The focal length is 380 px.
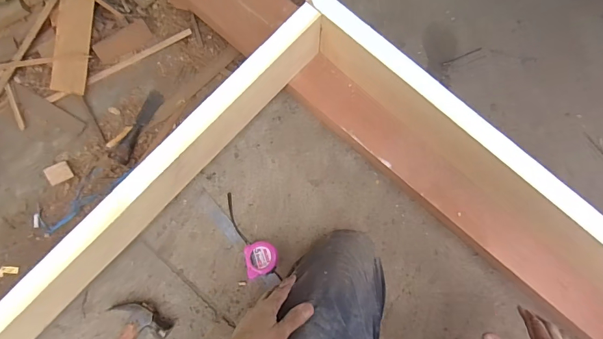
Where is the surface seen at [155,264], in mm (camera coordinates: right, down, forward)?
(-306, 200, 790)

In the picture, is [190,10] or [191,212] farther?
[190,10]

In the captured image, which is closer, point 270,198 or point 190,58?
point 270,198

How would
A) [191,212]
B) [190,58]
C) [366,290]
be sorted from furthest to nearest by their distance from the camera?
[190,58]
[191,212]
[366,290]

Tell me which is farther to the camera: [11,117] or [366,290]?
[11,117]

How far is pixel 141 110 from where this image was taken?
2.923 ft

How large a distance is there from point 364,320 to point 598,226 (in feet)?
1.246

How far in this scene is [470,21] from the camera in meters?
0.880

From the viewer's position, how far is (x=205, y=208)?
2.659 feet

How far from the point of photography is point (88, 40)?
871mm

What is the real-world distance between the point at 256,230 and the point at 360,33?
0.439 meters

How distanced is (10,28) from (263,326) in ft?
2.955

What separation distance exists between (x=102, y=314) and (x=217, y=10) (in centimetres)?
70.5

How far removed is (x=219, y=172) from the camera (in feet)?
2.713

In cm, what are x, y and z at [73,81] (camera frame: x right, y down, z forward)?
(-52.2, -20.2, 86.4)

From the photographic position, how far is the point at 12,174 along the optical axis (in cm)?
84.6

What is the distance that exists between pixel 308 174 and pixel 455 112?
0.328 meters

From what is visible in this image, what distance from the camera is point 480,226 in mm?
727

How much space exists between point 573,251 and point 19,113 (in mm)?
1185

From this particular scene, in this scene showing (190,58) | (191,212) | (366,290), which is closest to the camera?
(366,290)

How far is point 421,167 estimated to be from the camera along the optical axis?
73.6 cm

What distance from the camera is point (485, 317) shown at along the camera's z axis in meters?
0.743

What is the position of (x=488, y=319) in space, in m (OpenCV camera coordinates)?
(0.369, 0.296, 0.741)
